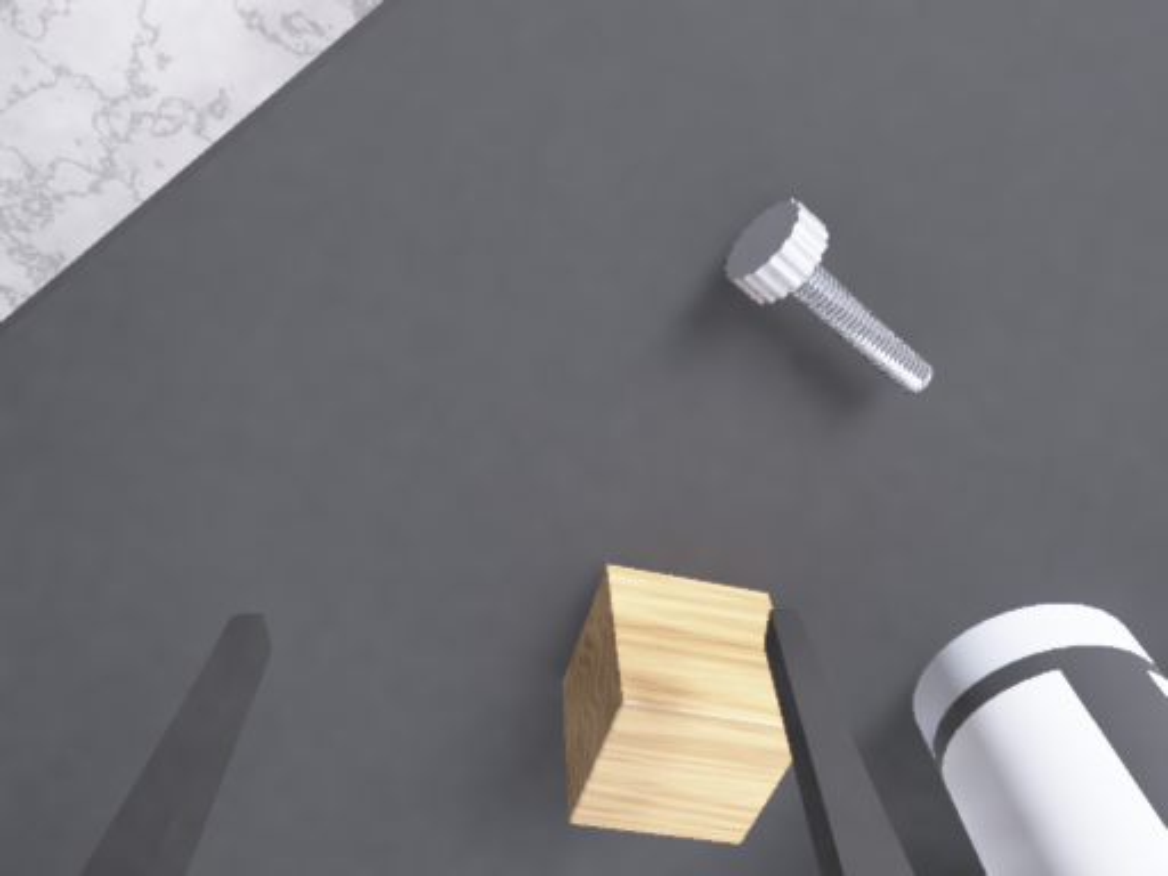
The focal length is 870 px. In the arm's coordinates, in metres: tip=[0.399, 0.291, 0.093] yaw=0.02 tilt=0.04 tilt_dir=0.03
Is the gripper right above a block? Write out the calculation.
Block: pixel (671, 710)
Going straight down, the gripper lands at: (520, 454)
Error right in the picture: about 0.031 m
Error up in the picture: about -0.039 m
Picture right, in the arm's axes = (cos(yaw), sin(yaw)) = (cos(0.02), sin(0.02)) = (1.000, 0.020)
Picture up, in the arm's axes = (-sin(yaw), cos(yaw)) = (-0.020, 1.000)
Move = error right * picture right + error up * picture up = 0.031 * (1.000, 0.020) + (-0.039) * (-0.020, 1.000) = (0.032, -0.038) m
Goal = tip + move = (0.399, 0.291) + (0.032, -0.038) = (0.431, 0.253) m
Distance to move = sqrt(0.032^2 + (-0.038)^2) = 0.050 m
Lined up (within 0.02 m)? 0.050 >= 0.02, so no
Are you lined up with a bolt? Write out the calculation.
Bolt: pixel (788, 263)
Going straight down, the gripper lands at: (520, 454)
Error right in the picture: about 0.052 m
Error up in the picture: about 0.053 m
Picture right, in the arm's axes = (cos(yaw), sin(yaw)) = (cos(0.02), sin(0.02)) = (1.000, 0.020)
Picture up, in the arm's axes = (-sin(yaw), cos(yaw)) = (-0.020, 1.000)
Move = error right * picture right + error up * picture up = 0.052 * (1.000, 0.020) + 0.053 * (-0.020, 1.000) = (0.051, 0.054) m
Goal = tip + move = (0.399, 0.291) + (0.051, 0.054) = (0.450, 0.345) m
Distance to move = sqrt(0.051^2 + 0.054^2) = 0.074 m
Lined up (within 0.02 m)? 0.074 >= 0.02, so no
